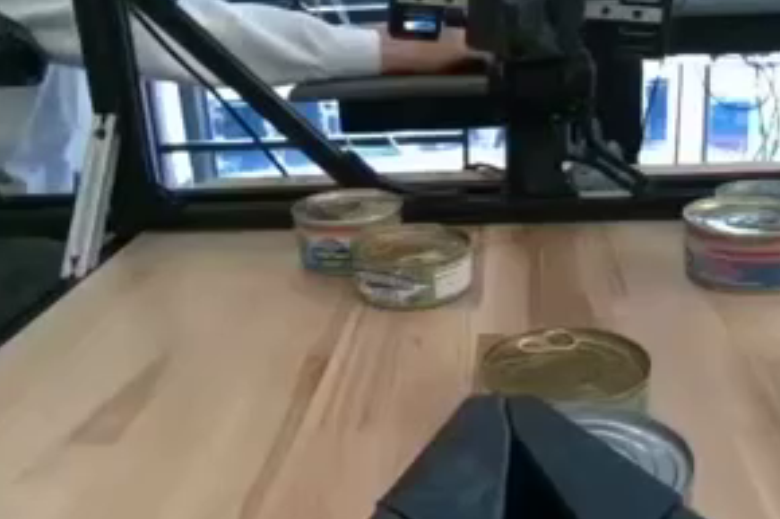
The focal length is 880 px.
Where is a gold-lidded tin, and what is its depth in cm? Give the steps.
Position in the image: (410, 256)
Opposite edges: (356, 266), (472, 266)
Size in pixels = 472 - 356 = 116 px
Actual size ≈ 8.0 cm
Depth = focal length * actual size / size in pixels = 880 * 8.0 / 116 = 60.7 cm
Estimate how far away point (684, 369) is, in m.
0.49
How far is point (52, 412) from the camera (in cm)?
48.8
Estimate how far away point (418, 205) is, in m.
0.77
